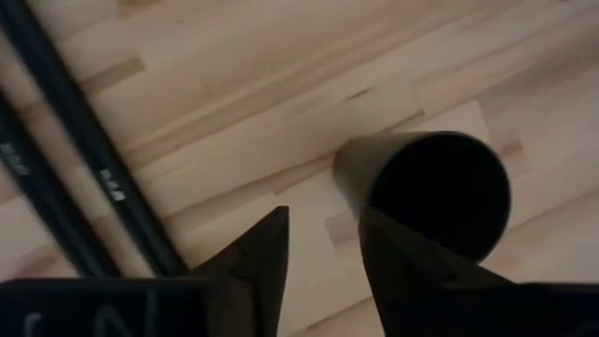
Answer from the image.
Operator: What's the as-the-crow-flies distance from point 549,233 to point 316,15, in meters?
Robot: 0.308 meters
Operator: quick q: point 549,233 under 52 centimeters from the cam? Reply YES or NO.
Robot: YES
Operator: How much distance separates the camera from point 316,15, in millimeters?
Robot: 253 millimeters
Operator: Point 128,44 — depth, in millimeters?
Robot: 245 millimeters
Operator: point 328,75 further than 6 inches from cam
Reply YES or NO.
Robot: YES
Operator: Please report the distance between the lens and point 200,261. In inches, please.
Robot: 10.9 inches
